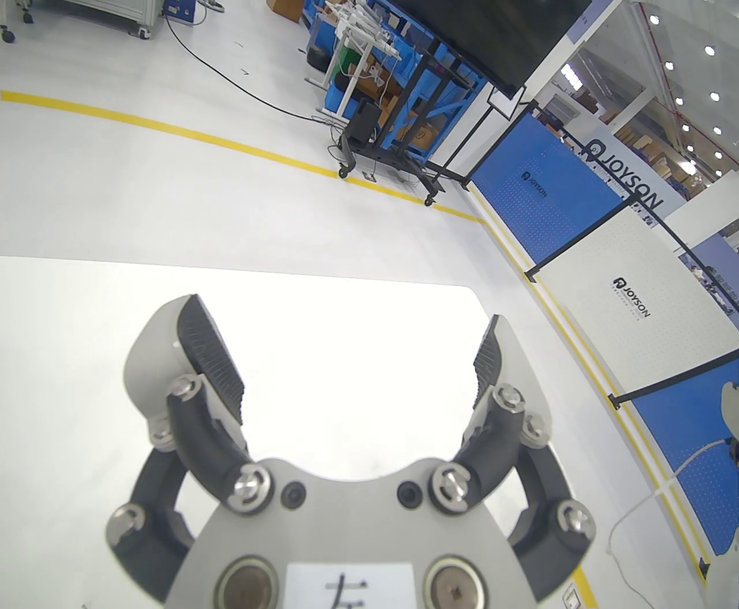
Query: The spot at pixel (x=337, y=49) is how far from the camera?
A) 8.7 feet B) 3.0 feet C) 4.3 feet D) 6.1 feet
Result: A
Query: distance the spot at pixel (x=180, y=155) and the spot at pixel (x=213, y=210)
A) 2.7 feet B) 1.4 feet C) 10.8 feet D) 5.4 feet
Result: B
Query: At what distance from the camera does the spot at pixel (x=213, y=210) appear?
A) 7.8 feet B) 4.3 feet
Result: B
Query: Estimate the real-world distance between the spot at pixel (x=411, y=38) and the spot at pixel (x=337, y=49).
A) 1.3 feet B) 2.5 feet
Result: B
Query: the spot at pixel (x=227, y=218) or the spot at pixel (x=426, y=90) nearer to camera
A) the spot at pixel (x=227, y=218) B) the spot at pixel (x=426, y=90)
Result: A
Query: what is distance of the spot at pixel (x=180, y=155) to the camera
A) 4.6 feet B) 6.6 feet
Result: A
